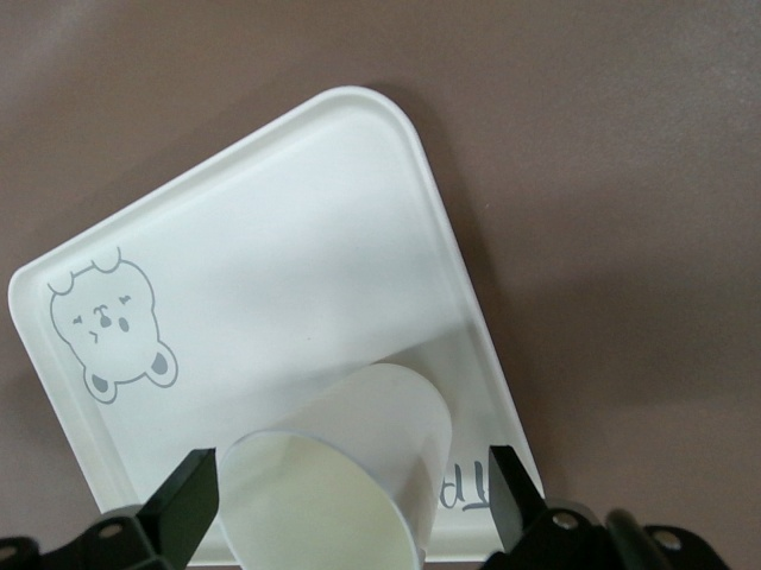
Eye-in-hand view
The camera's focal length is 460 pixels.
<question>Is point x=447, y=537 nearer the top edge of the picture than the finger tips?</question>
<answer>No.</answer>
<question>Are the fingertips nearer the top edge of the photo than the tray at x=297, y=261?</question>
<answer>No.</answer>
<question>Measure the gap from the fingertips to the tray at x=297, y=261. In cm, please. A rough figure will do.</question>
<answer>10 cm in a straight line.</answer>
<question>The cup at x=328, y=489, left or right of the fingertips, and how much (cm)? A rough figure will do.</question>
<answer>1 cm left or so.</answer>
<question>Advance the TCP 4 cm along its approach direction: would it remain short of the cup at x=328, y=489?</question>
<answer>no</answer>
